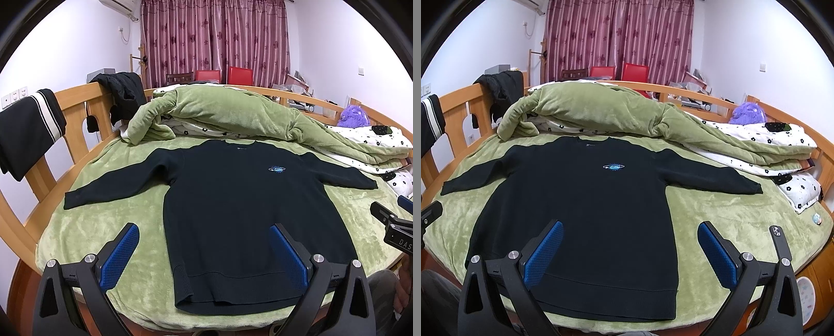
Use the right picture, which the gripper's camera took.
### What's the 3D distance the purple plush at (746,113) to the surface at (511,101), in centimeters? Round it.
166 cm

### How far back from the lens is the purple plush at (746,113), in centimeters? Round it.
97 cm

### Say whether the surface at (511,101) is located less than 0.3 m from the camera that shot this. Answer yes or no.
no

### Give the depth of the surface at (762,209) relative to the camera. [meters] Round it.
0.42 m

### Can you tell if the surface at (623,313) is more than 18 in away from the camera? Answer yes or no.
no

